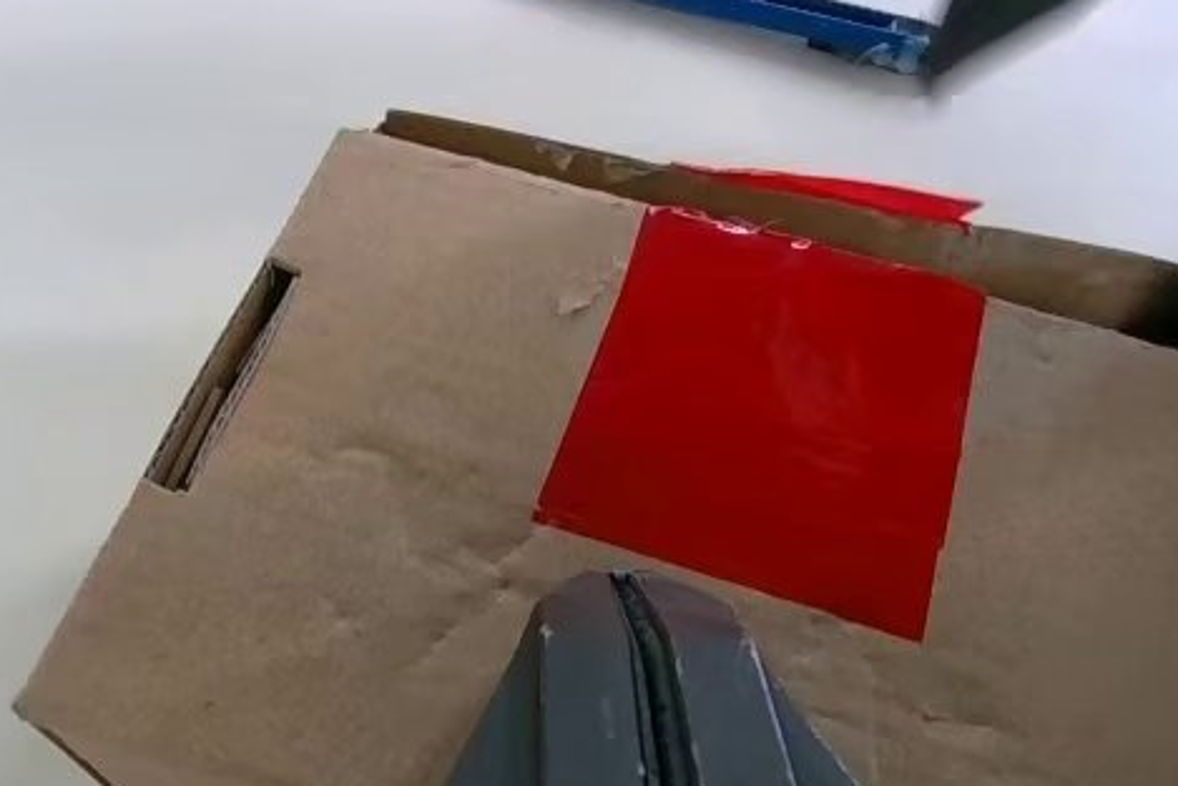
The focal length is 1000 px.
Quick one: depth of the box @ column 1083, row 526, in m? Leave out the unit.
0.107
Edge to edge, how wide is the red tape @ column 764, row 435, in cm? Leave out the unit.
4.2
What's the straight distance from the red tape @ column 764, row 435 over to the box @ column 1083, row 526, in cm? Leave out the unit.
3.6
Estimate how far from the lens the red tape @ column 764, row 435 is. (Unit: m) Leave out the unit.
0.110
